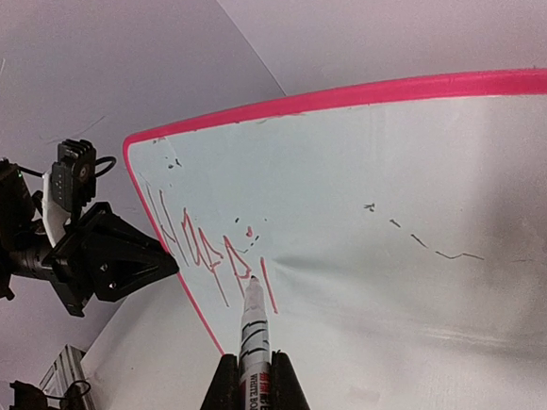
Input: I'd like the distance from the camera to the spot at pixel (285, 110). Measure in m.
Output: 0.108 m
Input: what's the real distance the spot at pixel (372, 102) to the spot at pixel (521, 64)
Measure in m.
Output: 0.384 m
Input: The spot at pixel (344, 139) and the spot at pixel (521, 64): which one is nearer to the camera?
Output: the spot at pixel (344, 139)
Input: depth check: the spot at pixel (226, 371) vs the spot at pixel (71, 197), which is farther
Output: the spot at pixel (71, 197)
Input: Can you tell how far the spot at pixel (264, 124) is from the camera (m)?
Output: 0.117 m
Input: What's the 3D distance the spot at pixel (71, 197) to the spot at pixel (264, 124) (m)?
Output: 0.181 m
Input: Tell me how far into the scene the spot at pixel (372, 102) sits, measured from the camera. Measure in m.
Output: 0.086 m
